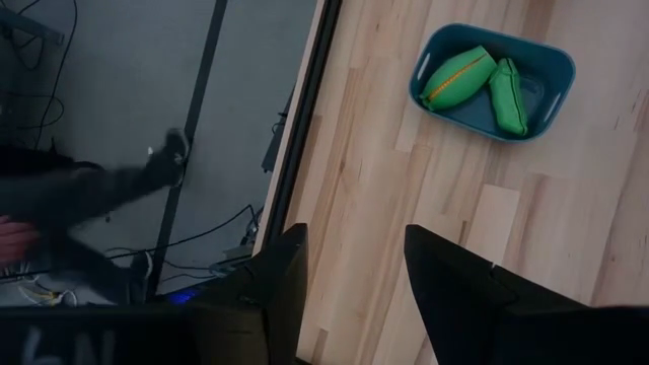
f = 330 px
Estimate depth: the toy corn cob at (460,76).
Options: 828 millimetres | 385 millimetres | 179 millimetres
385 millimetres

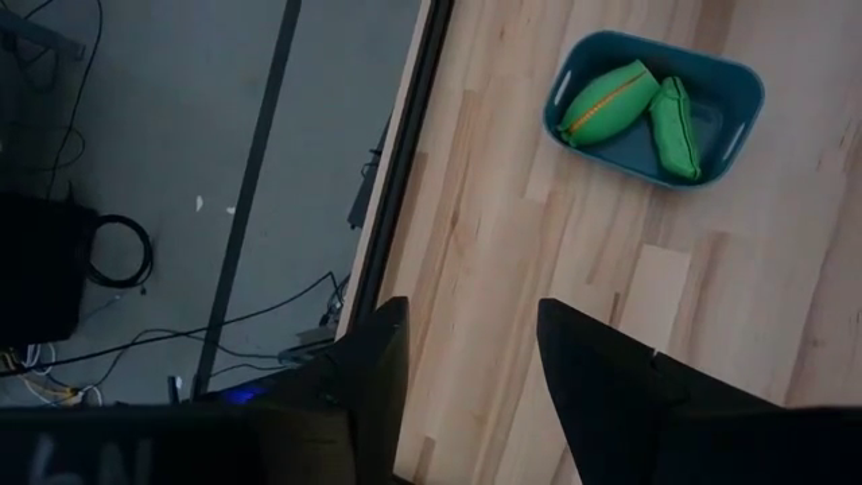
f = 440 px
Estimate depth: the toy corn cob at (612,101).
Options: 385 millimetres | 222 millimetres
385 millimetres

